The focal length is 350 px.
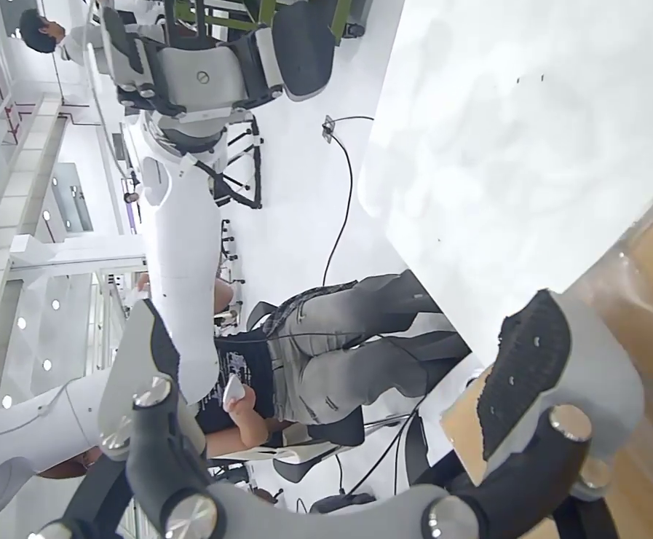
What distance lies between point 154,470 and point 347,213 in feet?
6.075

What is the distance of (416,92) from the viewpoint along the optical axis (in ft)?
1.345

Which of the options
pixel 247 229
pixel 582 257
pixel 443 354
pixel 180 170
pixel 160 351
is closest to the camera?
pixel 160 351

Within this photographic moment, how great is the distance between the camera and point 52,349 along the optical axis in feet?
15.624

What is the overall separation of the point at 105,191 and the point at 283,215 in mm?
3932

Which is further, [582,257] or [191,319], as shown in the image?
[191,319]

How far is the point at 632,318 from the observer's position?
9.1cm

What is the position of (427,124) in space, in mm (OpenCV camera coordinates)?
(114, -166, 398)

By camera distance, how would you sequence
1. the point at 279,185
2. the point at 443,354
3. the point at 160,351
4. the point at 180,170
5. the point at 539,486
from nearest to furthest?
the point at 539,486 < the point at 160,351 < the point at 180,170 < the point at 443,354 < the point at 279,185

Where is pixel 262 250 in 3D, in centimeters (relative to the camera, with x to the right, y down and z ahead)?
(-63.2, -16.2, 334.0)

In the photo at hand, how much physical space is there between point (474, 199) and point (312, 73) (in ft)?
0.668

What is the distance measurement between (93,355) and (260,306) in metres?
4.954

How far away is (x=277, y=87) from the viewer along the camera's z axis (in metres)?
0.250

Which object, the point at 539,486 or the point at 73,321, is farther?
the point at 73,321

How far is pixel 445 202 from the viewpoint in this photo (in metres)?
0.389

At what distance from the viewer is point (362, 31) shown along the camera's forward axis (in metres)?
1.532

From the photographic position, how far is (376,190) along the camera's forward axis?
50.5 centimetres

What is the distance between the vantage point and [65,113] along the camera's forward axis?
513.6cm

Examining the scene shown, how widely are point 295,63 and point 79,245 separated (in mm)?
5864

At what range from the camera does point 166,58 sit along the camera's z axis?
0.776 ft

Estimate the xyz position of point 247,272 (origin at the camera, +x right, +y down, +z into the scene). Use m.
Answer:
(-0.908, 0.052, 3.898)

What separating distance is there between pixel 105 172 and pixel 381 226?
5.972 m

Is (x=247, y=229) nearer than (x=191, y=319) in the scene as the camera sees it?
No
